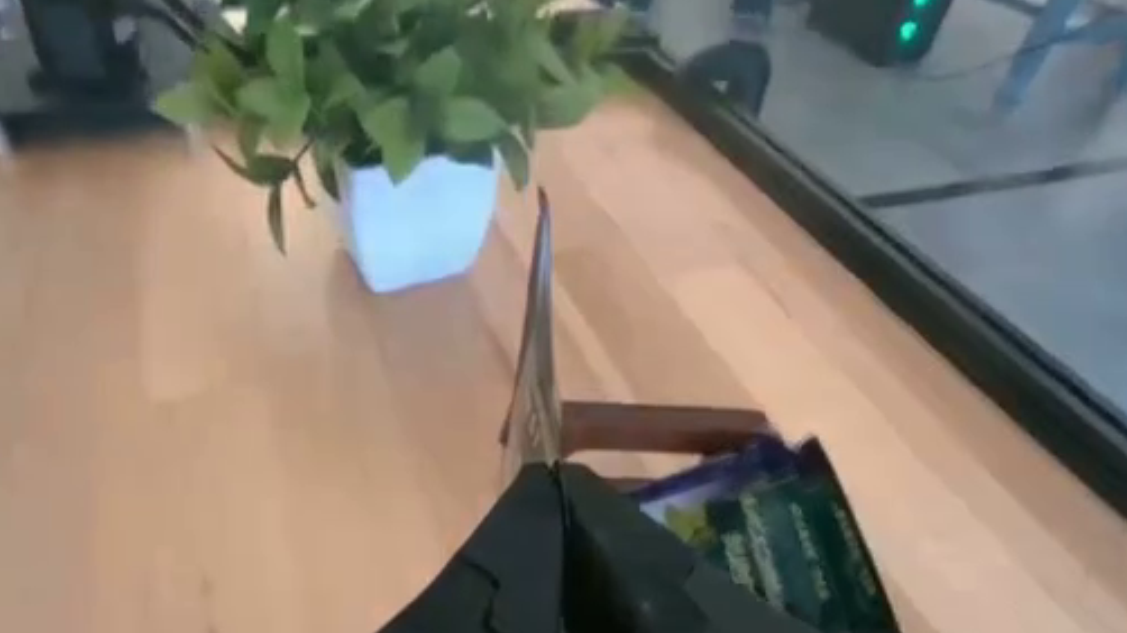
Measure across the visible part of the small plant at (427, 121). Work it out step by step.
Real size ≈ 14.8 cm
Edge pixels: (178, 121), (578, 121)
Size in pixels = 578 − 178 = 400 px
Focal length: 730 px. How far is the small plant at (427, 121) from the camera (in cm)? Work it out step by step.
Depth = focal length × real size ÷ size in pixels = 730 × 14.8 ÷ 400 = 27.0 cm
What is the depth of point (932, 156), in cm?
227.1
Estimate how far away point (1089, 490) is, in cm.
27.0
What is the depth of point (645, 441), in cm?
26.2
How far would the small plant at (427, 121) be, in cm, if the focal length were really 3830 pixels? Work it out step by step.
Depth = focal length × real size ÷ size in pixels = 3830 × 14.8 ÷ 400 = 141.7 cm
